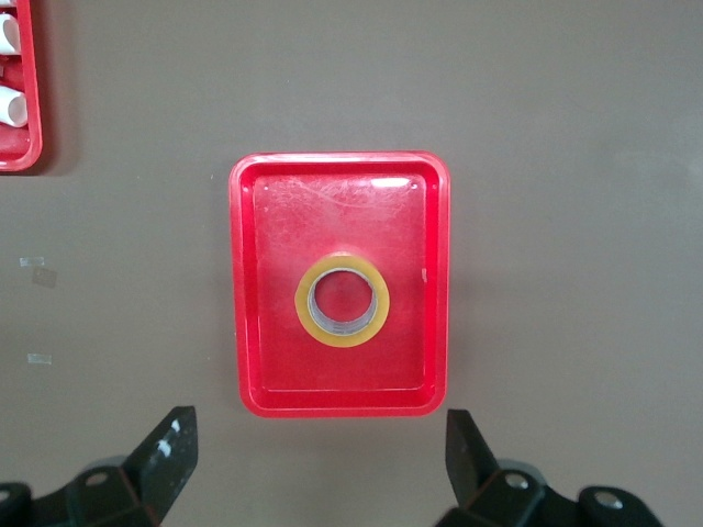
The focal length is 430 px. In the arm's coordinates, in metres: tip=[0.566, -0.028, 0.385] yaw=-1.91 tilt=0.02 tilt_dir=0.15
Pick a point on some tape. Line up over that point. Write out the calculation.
Tape: at (342, 301)
Where the gripper would land: (345, 280)
Error right in the picture ≈ -0.005 m
Error up in the picture ≈ -0.028 m
Picture right, in the arm's axes = (cos(yaw), sin(yaw)) = (cos(-1.91), sin(-1.91)) = (-0.333, -0.943)
Picture up, in the arm's axes = (-sin(yaw), cos(yaw)) = (0.943, -0.333)
Move = error right × picture right + error up × picture up = -0.005 × (-0.333, -0.943) + (-0.028) × (0.943, -0.333) = (-0.025, 0.014) m
New position = tip + move = (0.566, -0.028) + (-0.025, 0.014) = (0.541, -0.014) m
Distance to move = √((-0.025)² + 0.014²) = 0.029 m
Already lined up (within 0.02 m)? 0.029 ≥ 0.02, so no
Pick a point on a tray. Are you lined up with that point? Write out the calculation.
Tray: at (344, 383)
Where the gripper would land: (345, 280)
Error right in the picture ≈ -0.005 m
Error up in the picture ≈ -0.141 m
Picture right, in the arm's axes = (cos(yaw), sin(yaw)) = (cos(-1.91), sin(-1.91)) = (-0.333, -0.943)
Picture up, in the arm's axes = (-sin(yaw), cos(yaw)) = (0.943, -0.333)
Move = error right × picture right + error up × picture up = -0.005 × (-0.333, -0.943) + (-0.141) × (0.943, -0.333) = (-0.131, 0.052) m
New position = tip + move = (0.566, -0.028) + (-0.131, 0.052) = (0.435, 0.024) m
Distance to move = √((-0.131)² + 0.052²) = 0.141 m
Lined up (within 0.02 m)? 0.141 ≥ 0.02, so no
